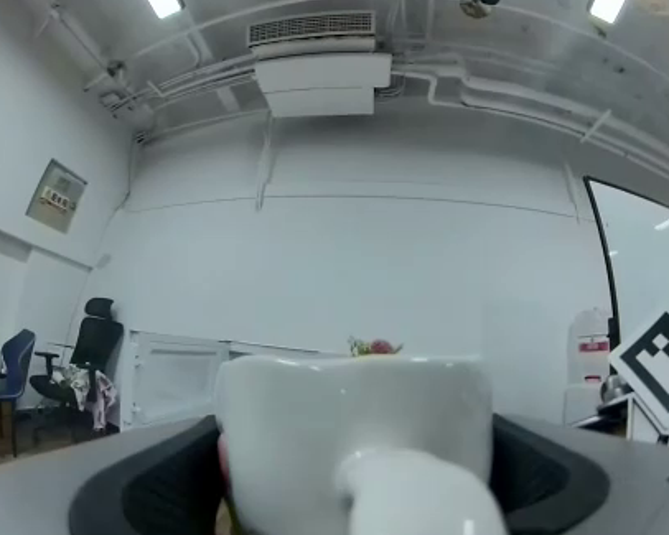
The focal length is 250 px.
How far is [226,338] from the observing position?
1.710 m

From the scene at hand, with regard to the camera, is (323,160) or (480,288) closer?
(480,288)

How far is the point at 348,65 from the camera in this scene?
5.252 feet

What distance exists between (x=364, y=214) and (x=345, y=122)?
1.096 m

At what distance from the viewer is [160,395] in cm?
52.6

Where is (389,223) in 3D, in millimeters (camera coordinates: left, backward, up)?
(-402, -1803, 333)

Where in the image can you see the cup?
(361,484)

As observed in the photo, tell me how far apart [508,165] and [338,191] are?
4.960 ft

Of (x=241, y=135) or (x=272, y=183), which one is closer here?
(x=272, y=183)

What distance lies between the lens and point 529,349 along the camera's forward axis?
1.321 metres

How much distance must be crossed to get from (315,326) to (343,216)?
0.848 metres

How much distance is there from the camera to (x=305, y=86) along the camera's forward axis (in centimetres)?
181.4

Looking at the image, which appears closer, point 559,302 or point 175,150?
point 559,302

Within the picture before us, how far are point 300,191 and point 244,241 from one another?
1.973ft

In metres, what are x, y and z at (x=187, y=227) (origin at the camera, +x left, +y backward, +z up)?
(1.338, -2.132, 0.378)

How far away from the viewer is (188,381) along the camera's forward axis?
25.30 inches

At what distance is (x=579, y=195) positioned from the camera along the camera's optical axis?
5.337 ft

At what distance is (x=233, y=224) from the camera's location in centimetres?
203.8
